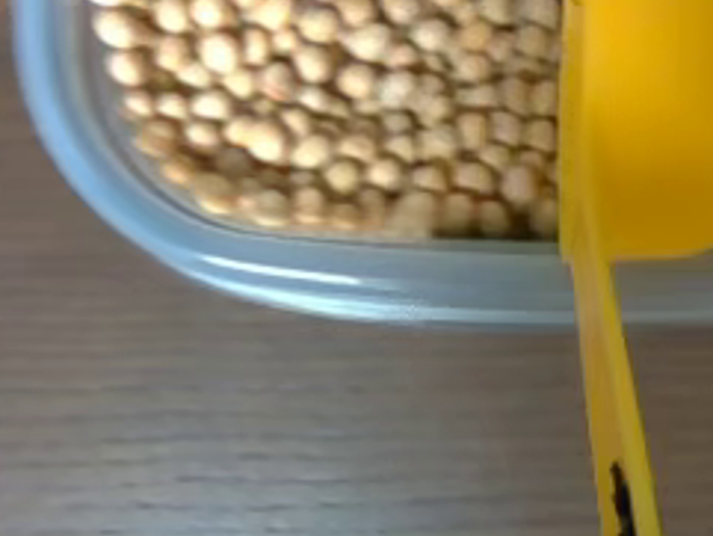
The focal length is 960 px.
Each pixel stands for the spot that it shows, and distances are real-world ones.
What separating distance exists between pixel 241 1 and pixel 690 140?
0.266 ft

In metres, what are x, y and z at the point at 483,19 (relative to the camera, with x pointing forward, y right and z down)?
(0.179, 0.024, -0.046)

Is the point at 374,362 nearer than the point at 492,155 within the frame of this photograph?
No

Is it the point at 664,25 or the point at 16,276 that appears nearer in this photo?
the point at 664,25

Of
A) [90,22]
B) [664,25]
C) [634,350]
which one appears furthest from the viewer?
[634,350]

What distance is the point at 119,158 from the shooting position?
16.2 centimetres

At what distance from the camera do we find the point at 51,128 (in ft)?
0.53

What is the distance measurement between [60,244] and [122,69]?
78 millimetres

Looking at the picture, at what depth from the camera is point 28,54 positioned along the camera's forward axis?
0.529 ft

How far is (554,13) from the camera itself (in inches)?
7.00

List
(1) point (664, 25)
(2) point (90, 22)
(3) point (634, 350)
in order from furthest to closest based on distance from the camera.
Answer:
1. (3) point (634, 350)
2. (2) point (90, 22)
3. (1) point (664, 25)

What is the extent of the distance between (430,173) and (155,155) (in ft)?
0.15

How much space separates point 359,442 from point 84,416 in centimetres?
6.2

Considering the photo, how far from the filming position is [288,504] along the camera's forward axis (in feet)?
0.74

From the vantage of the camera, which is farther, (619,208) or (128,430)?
(128,430)

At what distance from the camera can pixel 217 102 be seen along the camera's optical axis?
0.17m

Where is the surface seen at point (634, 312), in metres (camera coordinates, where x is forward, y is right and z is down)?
(0.154, 0.046, 0.007)

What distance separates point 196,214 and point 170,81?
0.03m

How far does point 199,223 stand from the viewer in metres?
0.16

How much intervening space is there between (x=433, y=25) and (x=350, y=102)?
21 millimetres

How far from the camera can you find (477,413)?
22.2cm

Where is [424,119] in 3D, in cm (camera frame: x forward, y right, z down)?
(17.9, 1.3, -2.7)

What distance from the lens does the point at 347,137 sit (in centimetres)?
17.3
